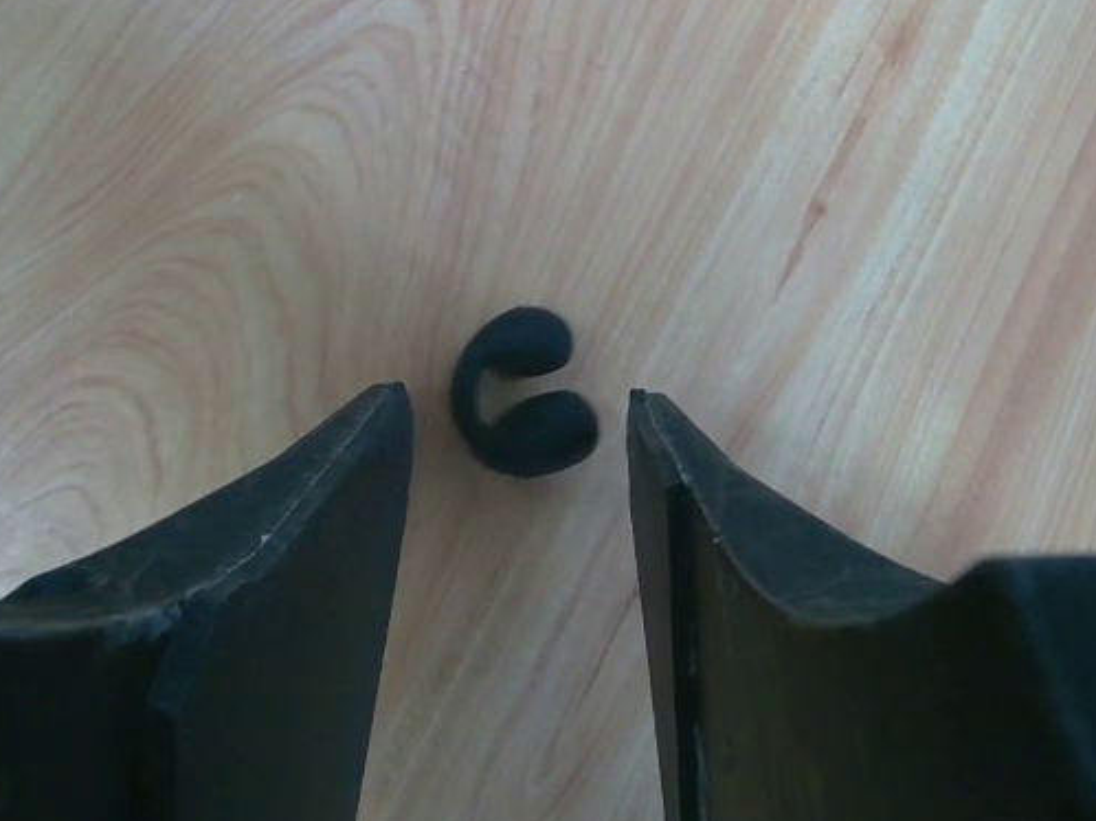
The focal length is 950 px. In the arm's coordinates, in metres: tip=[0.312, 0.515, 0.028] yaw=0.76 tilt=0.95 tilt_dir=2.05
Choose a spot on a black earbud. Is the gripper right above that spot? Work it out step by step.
Black earbud: at (541, 437)
Spot straight below the gripper: (503, 411)
Gap right in the image ~ 0.006 m
Gap up in the image ~ -0.004 m
Image right, in the arm's axes = (cos(yaw), sin(yaw)) = (cos(0.76), sin(0.76)) = (0.725, 0.689)
Image up, in the arm's axes = (-sin(yaw), cos(yaw)) = (-0.689, 0.725)
Move = gap right * image right + gap up * image up = 0.006 * (0.725, 0.689) + (-0.004) * (-0.689, 0.725) = (0.007, 0.001) m
Target = tip + move = (0.312, 0.515) + (0.007, 0.001) = (0.319, 0.516) m
Length of the move = sqrt(0.007**2 + 0.001**2) = 0.007 m
Lined up (within 0.02 m)? 0.007 < 0.02, so yes
